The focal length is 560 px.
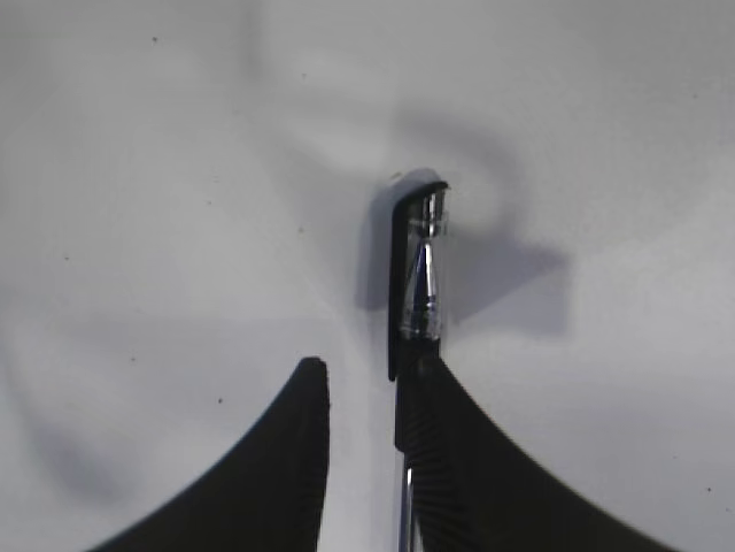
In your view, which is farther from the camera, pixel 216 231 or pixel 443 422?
pixel 216 231

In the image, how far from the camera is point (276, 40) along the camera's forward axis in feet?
0.427

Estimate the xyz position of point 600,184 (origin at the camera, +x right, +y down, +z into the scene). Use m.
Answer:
(0.052, -0.016, 0.128)

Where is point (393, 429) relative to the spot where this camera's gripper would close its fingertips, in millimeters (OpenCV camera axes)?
(8, 21, 29)

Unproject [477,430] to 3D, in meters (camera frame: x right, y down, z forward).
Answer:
(0.017, 0.027, 0.087)

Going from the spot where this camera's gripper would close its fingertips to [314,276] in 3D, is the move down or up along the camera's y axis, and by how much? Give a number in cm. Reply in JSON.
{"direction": "up", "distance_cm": 2.0}

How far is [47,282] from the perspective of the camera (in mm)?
154

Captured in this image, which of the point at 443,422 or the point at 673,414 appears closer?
the point at 443,422

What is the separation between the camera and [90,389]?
0.161 meters

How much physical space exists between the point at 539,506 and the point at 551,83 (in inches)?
3.55

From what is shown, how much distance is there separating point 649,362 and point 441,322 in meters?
0.050

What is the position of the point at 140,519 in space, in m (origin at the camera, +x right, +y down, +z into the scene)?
(-0.068, 0.079, 0.170)

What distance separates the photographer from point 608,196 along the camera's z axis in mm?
129

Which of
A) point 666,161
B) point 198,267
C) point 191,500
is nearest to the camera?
point 191,500

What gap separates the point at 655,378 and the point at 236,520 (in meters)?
0.112

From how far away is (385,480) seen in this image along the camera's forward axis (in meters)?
0.155

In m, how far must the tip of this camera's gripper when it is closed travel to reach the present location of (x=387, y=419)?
0.035

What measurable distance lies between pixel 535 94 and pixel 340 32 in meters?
0.046

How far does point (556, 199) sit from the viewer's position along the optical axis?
0.130m

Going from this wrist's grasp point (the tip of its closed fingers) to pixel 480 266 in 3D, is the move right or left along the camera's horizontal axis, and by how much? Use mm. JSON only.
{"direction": "right", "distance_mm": 28}

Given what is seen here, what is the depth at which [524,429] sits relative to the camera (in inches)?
5.73

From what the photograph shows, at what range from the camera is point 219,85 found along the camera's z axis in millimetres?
134

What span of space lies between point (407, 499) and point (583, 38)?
123 millimetres

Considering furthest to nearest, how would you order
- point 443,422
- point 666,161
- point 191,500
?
point 666,161, point 443,422, point 191,500

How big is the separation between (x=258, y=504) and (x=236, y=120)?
3.70 inches

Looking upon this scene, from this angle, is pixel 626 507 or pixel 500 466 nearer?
pixel 500 466

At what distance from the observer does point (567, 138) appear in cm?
12.7
